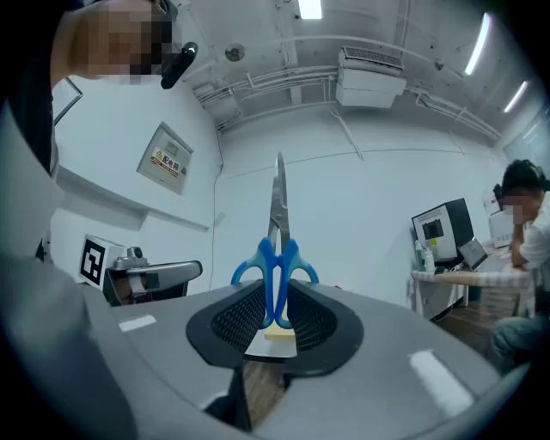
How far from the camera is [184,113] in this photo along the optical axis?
1.056m

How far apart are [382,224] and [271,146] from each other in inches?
63.42

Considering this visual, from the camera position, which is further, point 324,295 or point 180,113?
point 180,113

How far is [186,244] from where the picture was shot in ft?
3.405

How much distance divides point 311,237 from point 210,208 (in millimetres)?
1131

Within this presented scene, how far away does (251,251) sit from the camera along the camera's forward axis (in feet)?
4.137

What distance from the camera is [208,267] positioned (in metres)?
1.239

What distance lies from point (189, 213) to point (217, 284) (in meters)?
0.784

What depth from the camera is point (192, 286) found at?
99.3 cm

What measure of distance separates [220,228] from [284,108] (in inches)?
74.95

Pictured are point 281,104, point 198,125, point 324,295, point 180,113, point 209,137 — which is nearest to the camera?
point 324,295

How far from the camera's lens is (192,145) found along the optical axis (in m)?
1.189

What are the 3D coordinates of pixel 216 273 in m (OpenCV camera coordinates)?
(-0.639, 0.611, 1.247)

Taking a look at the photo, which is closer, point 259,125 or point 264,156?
point 264,156

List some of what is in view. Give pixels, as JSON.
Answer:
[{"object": "scissors", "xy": [277, 250]}]

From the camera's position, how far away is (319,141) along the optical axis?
4.915ft

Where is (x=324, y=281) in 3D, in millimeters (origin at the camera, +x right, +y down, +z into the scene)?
(428, 574, 1036)

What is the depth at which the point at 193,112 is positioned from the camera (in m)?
1.199
